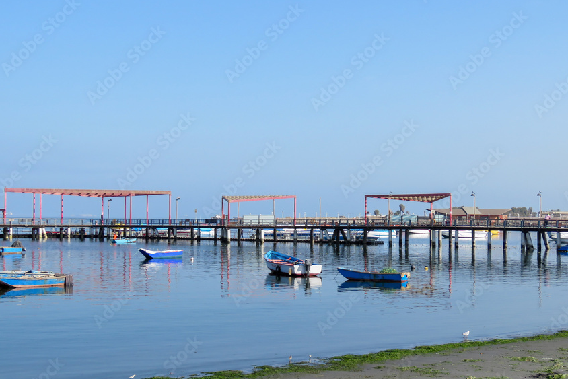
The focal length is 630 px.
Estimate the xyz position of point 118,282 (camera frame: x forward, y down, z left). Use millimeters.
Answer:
(48983, 7124, 12709)

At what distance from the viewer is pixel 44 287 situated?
42.5m

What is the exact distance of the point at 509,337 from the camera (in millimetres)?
26391

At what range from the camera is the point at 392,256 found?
79144 millimetres

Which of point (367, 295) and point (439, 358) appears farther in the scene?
point (367, 295)

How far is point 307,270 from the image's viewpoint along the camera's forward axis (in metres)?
53.1

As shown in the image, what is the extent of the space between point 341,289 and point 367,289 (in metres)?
1.83

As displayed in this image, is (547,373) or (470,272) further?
(470,272)

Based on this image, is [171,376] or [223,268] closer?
[171,376]

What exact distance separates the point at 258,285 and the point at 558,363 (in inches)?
1177

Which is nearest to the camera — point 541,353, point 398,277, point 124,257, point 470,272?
point 541,353

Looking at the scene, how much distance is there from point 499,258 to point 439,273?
72.3ft

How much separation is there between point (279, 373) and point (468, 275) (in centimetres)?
3998

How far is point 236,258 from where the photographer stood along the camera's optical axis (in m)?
75.5

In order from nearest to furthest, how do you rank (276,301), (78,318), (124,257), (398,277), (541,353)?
(541,353) → (78,318) → (276,301) → (398,277) → (124,257)

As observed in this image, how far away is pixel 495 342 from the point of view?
24687 mm

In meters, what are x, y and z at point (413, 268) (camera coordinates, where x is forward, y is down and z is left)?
(61.00, 7.71, -12.56)

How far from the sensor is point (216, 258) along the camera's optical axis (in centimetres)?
7456

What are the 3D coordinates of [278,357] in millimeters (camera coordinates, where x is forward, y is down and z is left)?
(22731, 6025, 176)

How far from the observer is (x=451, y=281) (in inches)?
1998

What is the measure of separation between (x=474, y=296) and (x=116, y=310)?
22777mm

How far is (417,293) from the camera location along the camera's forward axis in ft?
141

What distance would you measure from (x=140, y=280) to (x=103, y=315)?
18.7 metres
